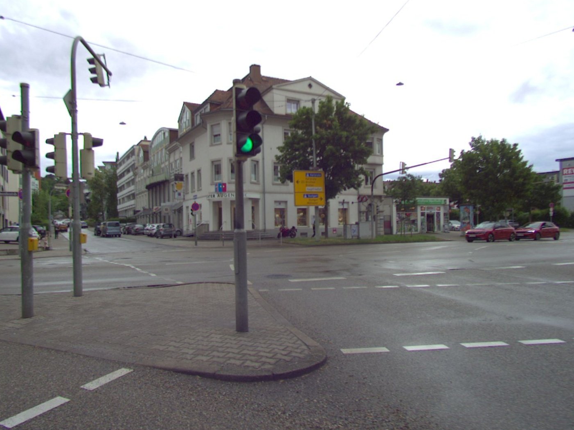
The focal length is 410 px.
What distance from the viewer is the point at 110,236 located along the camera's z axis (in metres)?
49.6

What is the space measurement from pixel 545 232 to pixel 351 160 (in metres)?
16.2

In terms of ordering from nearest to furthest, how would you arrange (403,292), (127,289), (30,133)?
(30,133) → (403,292) → (127,289)

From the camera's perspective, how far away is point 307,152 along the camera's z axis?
34201 millimetres

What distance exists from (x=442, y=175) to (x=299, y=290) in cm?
7636

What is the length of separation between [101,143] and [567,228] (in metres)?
74.8

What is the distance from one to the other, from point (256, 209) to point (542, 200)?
4784 cm

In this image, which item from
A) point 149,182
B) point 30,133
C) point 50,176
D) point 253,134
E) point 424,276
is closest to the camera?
point 253,134

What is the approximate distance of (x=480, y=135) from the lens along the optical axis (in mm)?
44465

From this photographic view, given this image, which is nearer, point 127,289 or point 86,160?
point 86,160

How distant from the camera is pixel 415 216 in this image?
165 feet

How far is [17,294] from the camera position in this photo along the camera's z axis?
8.65m

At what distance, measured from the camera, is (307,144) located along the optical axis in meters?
29.7

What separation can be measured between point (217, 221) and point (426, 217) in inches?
1084

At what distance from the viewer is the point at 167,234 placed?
4074cm

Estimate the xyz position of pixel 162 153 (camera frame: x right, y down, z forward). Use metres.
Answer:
(-18.57, -8.88, 59.74)

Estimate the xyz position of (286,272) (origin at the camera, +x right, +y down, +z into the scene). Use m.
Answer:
(-0.02, 1.67, 12.11)

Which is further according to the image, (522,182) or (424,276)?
(522,182)

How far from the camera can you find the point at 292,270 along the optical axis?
12.5 metres

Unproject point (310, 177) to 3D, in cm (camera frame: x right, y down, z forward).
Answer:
(163, -264, 2965)

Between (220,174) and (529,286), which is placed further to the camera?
(220,174)

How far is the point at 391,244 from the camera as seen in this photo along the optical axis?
32.7 metres

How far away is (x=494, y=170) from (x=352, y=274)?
36257 millimetres
